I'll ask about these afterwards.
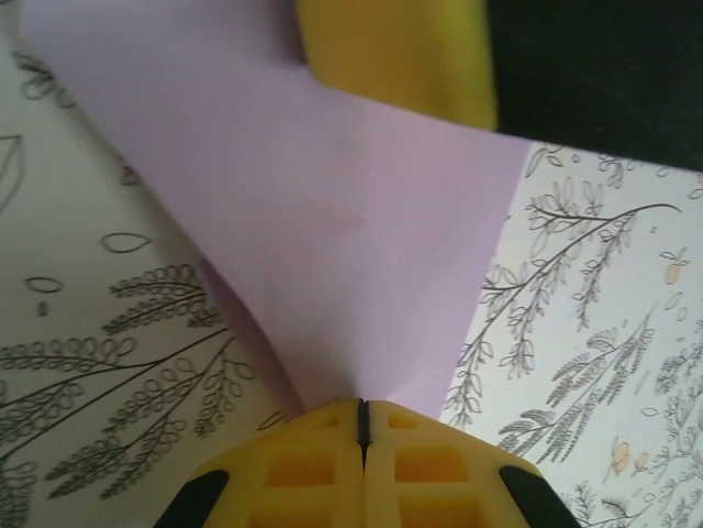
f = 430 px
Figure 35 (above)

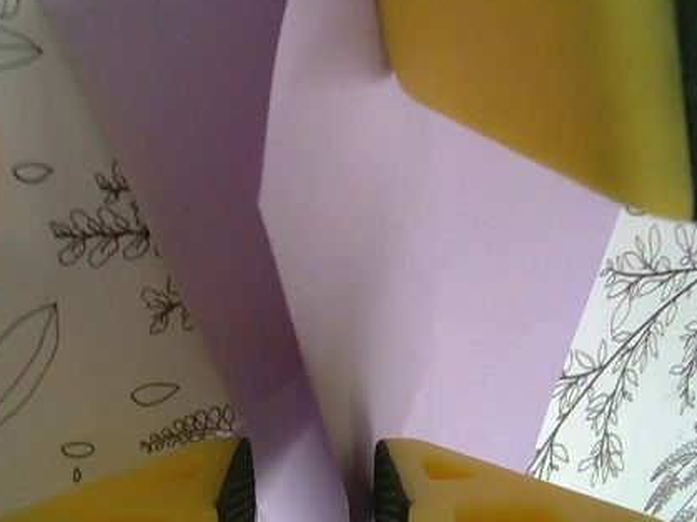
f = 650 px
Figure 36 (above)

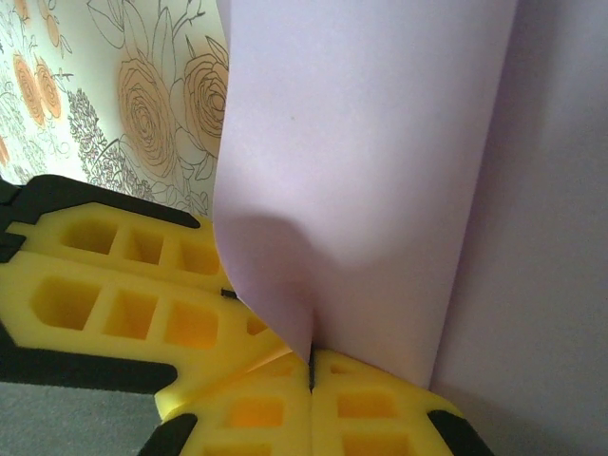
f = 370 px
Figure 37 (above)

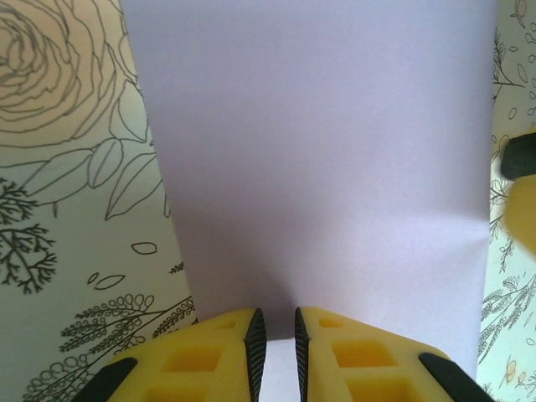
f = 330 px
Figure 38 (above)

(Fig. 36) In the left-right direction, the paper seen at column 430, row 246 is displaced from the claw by 0.021 m right.
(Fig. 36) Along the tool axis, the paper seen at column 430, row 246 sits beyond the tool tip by 0.034 m.
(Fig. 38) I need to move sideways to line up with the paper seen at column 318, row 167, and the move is 0.012 m right.
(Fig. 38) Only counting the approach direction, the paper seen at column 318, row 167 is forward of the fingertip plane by 0.019 m.
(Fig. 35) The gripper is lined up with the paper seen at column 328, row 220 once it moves 0.007 m left and 0.042 m up.
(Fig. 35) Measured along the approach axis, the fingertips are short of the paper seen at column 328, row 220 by 0.012 m.
